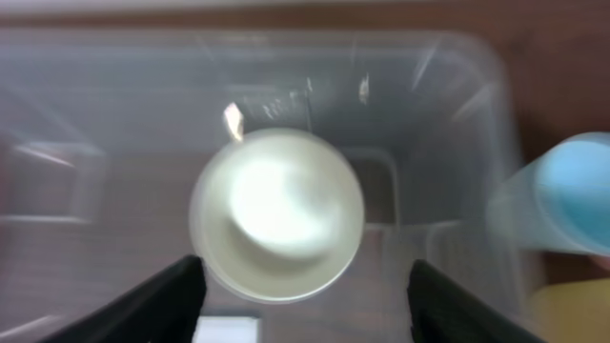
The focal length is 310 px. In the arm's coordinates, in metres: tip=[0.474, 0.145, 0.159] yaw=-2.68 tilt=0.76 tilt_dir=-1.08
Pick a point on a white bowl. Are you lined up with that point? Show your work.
White bowl: pixel (276, 214)
Going straight down, the gripper lands at: (308, 279)
Error right in the picture ≈ -0.022 m
Error up in the picture ≈ 0.046 m
Picture right, in the arm's axes = (cos(yaw), sin(yaw)) = (cos(-2.68), sin(-2.68)) = (-0.895, -0.445)
Picture up, in the arm's axes = (-sin(yaw), cos(yaw)) = (0.445, -0.895)
Move = error right * picture right + error up * picture up = -0.022 * (-0.895, -0.445) + 0.046 * (0.445, -0.895) = (0.040, -0.031) m
New position = tip + move = (0.474, 0.145) + (0.040, -0.031) = (0.514, 0.114) m
Distance to move = sqrt(0.040^2 + (-0.031)^2) = 0.051 m
Lined up (within 0.02 m)? 0.051 >= 0.02, so no
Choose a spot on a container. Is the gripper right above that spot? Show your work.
Container: pixel (114, 113)
Going straight down, the gripper lands at: (308, 279)
Error right in the picture ≈ -0.144 m
Error up in the picture ≈ 0.116 m
Picture right, in the arm's axes = (cos(yaw), sin(yaw)) = (cos(-2.68), sin(-2.68)) = (-0.895, -0.445)
Picture up, in the arm's axes = (-sin(yaw), cos(yaw)) = (0.445, -0.895)
Move = error right * picture right + error up * picture up = -0.144 * (-0.895, -0.445) + 0.116 * (0.445, -0.895) = (0.180, -0.040) m
New position = tip + move = (0.474, 0.145) + (0.180, -0.040) = (0.654, 0.105) m
Distance to move = sqrt(0.180^2 + (-0.040)^2) = 0.184 m
Lined up (within 0.02 m)? 0.184 >= 0.02, so no
